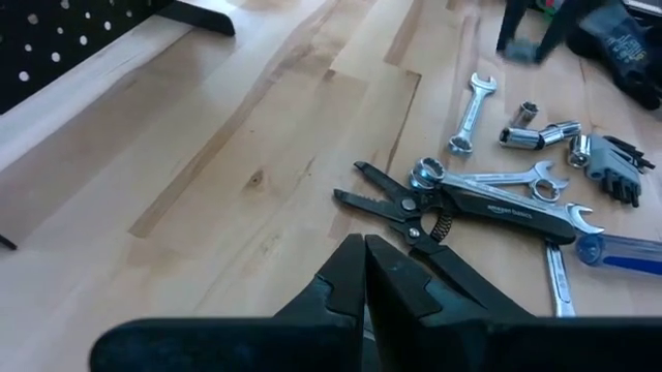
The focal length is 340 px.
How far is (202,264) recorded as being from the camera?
0.621 ft

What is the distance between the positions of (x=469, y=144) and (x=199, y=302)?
0.23 m

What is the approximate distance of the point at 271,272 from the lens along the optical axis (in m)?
0.19

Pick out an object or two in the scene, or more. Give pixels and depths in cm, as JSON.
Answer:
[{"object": "black pliers", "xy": [415, 207], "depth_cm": 22.6}]

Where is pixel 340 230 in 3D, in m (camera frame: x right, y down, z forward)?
(0.004, 0.027, 0.216)

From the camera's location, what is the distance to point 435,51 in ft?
1.24

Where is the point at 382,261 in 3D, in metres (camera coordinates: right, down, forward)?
(0.012, 0.018, 0.083)

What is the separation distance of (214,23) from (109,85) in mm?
121

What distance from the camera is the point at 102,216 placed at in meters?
0.20

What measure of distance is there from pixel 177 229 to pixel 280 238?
62 mm

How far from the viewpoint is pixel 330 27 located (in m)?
0.38

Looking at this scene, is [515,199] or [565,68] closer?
[515,199]

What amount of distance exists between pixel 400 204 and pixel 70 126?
0.24m

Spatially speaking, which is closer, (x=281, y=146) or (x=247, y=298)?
(x=247, y=298)

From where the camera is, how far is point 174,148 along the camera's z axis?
0.24 meters

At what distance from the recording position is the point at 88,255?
0.18 meters

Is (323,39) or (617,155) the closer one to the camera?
(617,155)

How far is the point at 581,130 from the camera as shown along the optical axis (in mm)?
326
